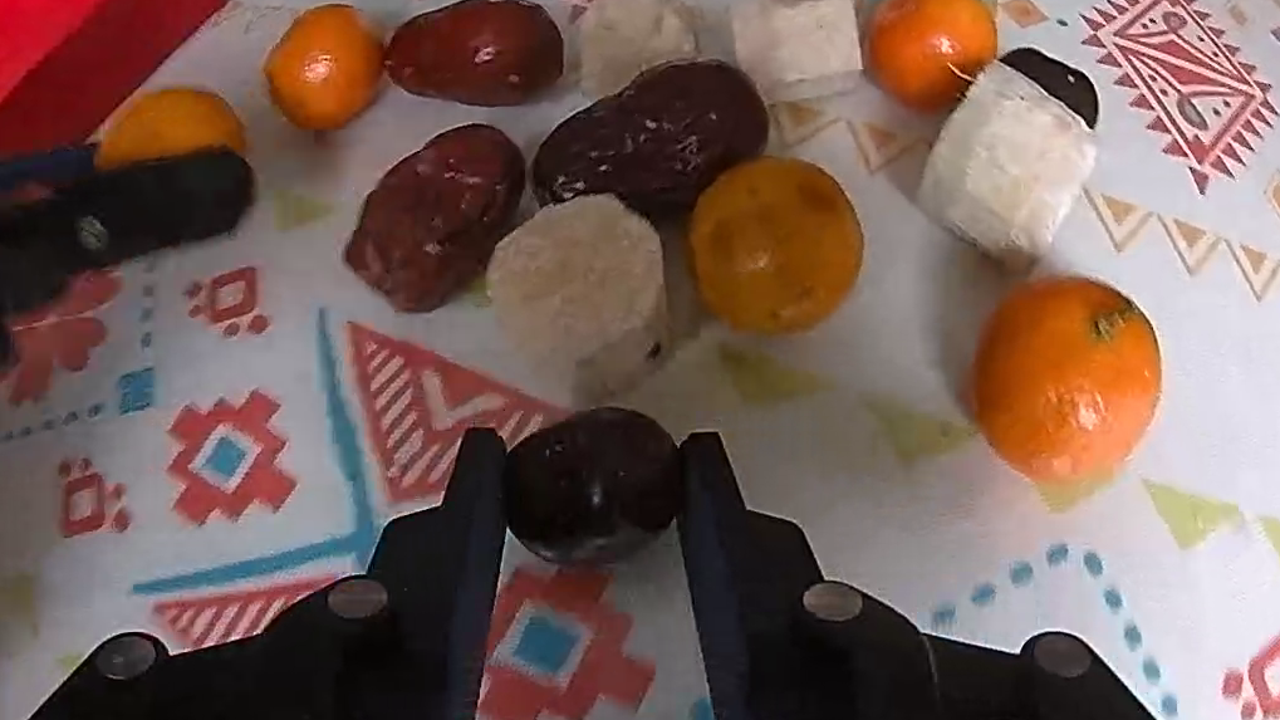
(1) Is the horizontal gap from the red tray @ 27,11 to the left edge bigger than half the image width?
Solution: no
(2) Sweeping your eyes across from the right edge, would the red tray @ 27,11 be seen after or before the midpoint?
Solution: after
